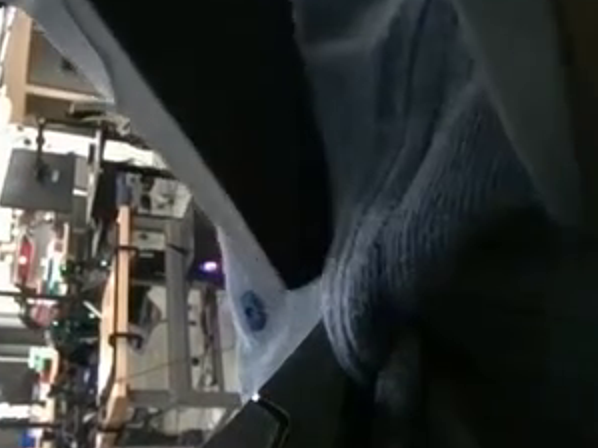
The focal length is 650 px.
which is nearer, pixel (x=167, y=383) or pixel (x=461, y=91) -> Pixel (x=461, y=91).
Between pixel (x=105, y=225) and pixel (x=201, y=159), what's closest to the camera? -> Pixel (x=201, y=159).
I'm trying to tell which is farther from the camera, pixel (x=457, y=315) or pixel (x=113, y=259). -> Pixel (x=113, y=259).
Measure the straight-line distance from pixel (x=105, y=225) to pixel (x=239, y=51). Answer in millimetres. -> 3970mm.
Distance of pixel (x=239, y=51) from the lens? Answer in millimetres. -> 93mm.
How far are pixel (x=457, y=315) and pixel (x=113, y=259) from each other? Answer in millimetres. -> 3726mm.
